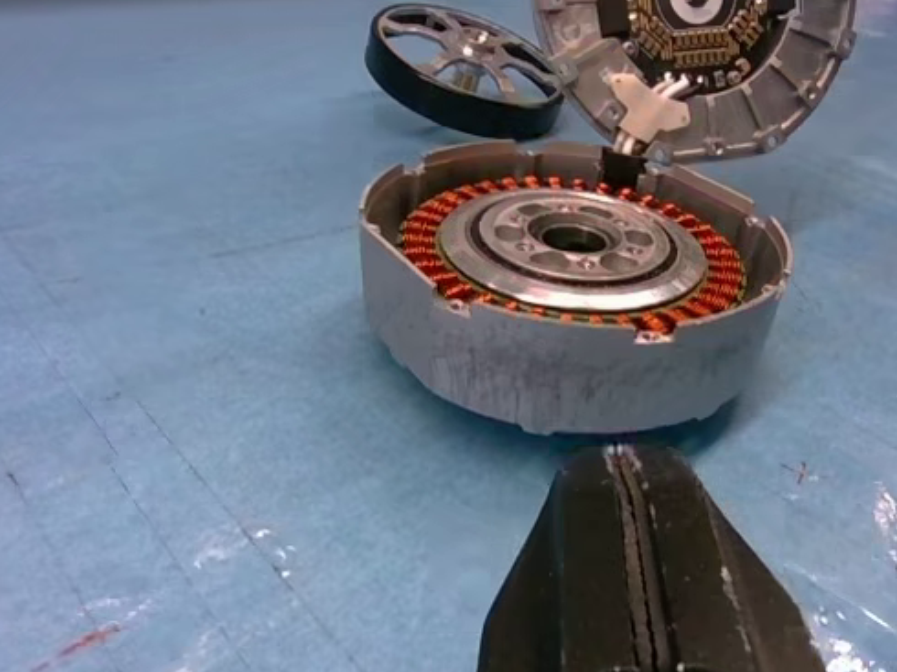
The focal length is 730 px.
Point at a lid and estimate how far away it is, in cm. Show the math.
Pixel: (698, 43)
Edge pixels: (542, 45), (852, 45)
Size in the image = 852 − 542 = 310 px
Physical size ≈ 8.4 cm
Depth = focal length × physical size / size in the image = 730 × 8.4 / 310 = 19.8 cm
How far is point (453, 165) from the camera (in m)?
0.184
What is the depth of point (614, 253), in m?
0.161
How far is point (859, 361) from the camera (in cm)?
18.1
